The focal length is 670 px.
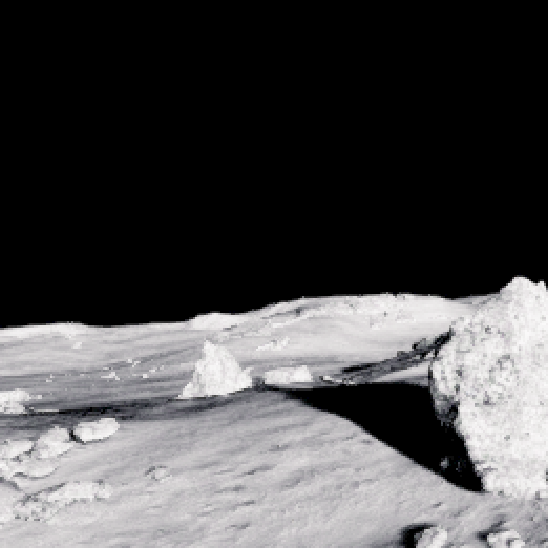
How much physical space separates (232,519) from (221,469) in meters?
2.12

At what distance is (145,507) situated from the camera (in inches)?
477

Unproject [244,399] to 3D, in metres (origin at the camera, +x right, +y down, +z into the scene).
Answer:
(-0.69, 3.64, 19.03)

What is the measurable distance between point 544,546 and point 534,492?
1294 mm

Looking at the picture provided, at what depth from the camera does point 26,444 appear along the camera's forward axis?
15.8m

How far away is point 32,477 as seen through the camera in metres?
14.8

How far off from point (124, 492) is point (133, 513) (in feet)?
3.23

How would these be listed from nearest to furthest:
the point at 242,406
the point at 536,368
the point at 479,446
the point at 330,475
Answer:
the point at 479,446, the point at 536,368, the point at 330,475, the point at 242,406

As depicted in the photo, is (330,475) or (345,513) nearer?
(345,513)

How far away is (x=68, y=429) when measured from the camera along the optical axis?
57.4 ft

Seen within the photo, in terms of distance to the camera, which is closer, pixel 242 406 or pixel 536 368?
pixel 536 368

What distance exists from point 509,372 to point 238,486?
17.4 feet

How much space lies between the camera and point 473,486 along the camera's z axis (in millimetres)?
9914

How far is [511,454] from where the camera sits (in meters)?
9.80

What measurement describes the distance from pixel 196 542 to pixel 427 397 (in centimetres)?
702

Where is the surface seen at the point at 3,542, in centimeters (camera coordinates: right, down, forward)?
(-431, 453, 1182)

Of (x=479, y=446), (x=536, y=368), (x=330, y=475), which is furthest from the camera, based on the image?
(x=330, y=475)

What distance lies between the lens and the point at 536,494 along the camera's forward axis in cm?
915

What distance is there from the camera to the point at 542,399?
1047 cm

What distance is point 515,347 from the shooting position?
1117cm

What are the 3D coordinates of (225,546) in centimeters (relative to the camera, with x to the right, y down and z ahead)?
(-68, 421, 1021)

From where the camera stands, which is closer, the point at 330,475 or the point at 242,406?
the point at 330,475

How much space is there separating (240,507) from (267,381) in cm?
2646
